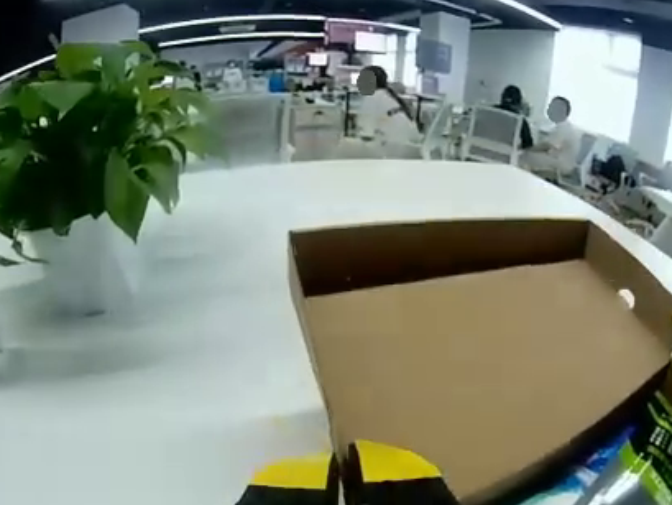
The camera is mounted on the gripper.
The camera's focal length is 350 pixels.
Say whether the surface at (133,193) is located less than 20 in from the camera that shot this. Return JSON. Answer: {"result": true}
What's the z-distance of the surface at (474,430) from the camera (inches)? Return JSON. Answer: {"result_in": 5.8}
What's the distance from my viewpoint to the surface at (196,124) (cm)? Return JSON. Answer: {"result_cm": 39.0}
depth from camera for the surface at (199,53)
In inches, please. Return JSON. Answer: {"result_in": 216.8}
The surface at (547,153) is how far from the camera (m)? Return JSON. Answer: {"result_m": 2.773}
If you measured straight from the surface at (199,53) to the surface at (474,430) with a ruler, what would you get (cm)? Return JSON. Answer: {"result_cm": 715.3}
